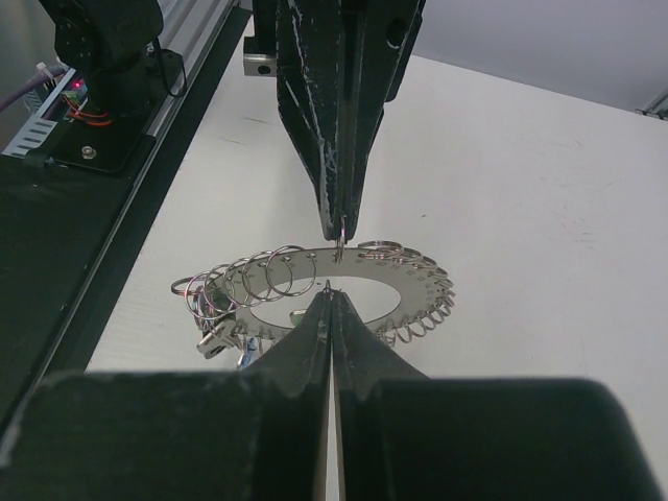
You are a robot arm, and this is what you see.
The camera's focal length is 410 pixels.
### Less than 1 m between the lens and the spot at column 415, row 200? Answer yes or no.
yes

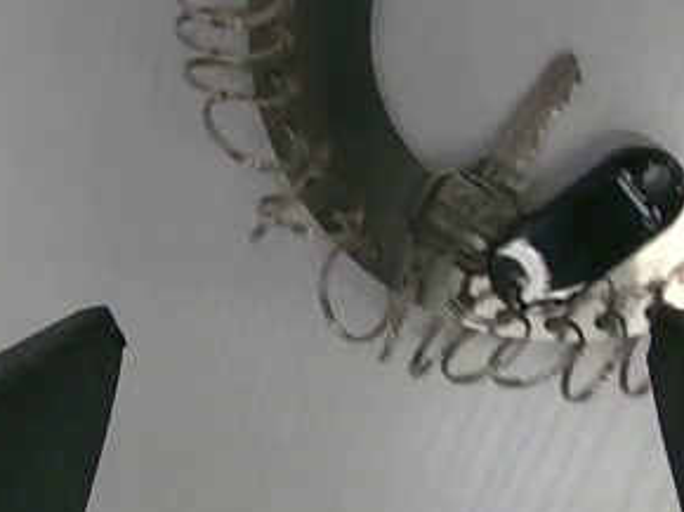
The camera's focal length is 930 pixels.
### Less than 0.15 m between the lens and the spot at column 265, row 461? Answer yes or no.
no

